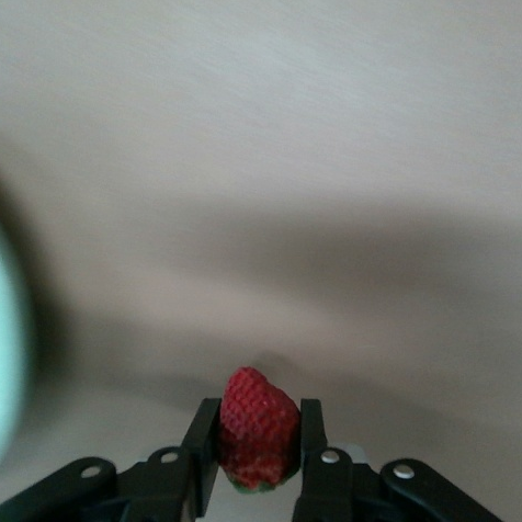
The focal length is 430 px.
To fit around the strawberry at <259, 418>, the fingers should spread 27 millimeters.
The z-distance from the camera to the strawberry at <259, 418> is 140 millimeters.
